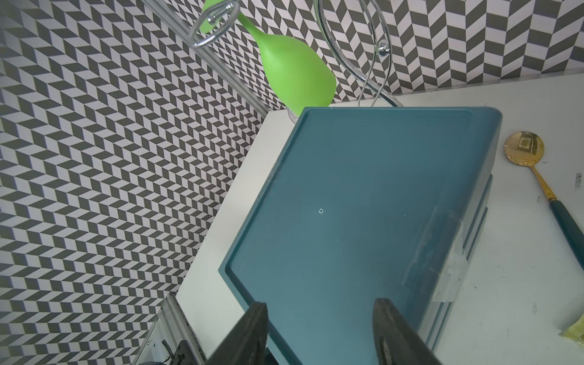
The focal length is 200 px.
In which direction and by how much should the end effector translate sideways to align with the gold spoon? No need to be exact. Don't use digits. Answer: right by three hundred seventeen millimetres
How far off is the gold spoon from whoever took this picture? No need to be exact. Don't use digits. Answer: two hundred ninety-one millimetres
